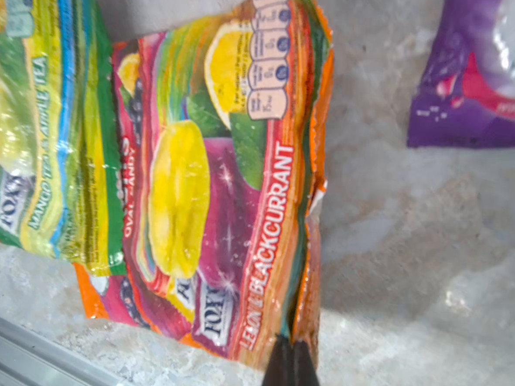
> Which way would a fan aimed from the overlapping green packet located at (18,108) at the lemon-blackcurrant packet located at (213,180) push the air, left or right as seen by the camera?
right
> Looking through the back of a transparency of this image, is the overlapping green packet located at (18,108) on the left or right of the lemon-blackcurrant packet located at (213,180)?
right
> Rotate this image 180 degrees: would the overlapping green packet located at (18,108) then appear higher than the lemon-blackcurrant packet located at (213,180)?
no
